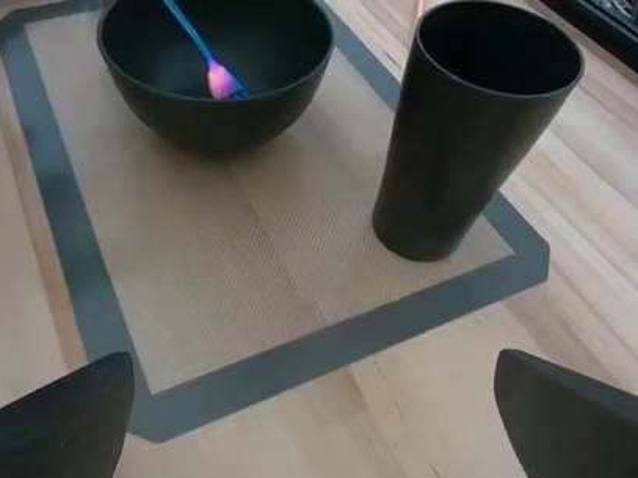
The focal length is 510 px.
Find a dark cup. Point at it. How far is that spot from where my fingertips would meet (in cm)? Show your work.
Where the fingertips would meet: at (320, 372), depth: about 10.9 cm
Dark cup: at (496, 65), depth: about 26.9 cm
Forward = object depth - fingertip depth = 26.9 - 10.9 = 16.0 cm
Right of the fingertips: about 10.9 cm
Down from the fingertips: about -13.6 cm
Distance = sqrt(forward^2 + right^2 + down^2) = sqrt(16.0^2 + 10.9^2 + (-13.6)^2) = 23.7 cm
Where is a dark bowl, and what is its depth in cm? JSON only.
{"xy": [268, 36], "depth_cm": 37.7}
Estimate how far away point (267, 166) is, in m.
0.362
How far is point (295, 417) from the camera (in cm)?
26.4
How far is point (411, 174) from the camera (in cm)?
27.2
